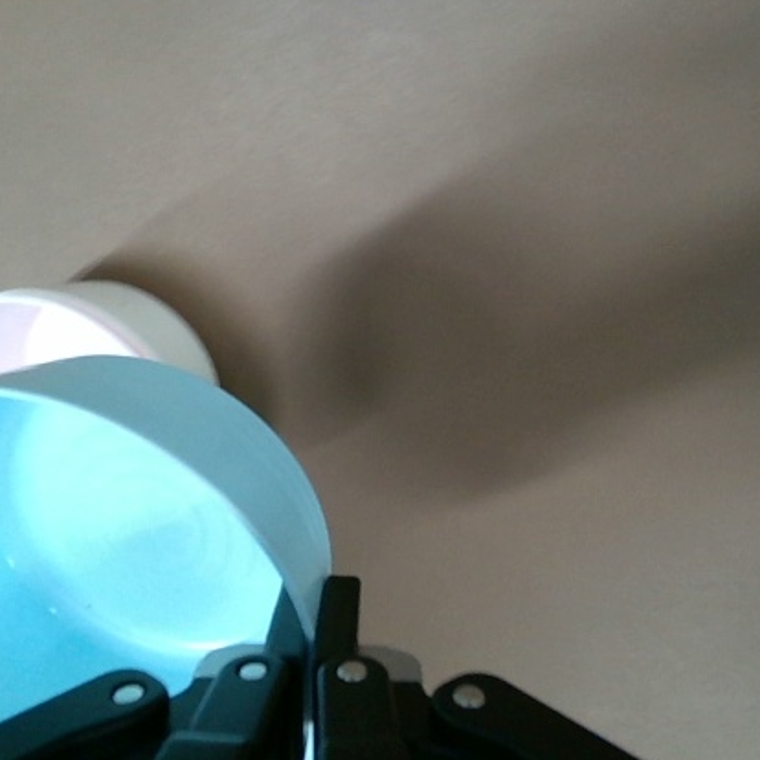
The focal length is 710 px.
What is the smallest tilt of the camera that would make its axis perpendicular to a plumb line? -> Roughly 60°
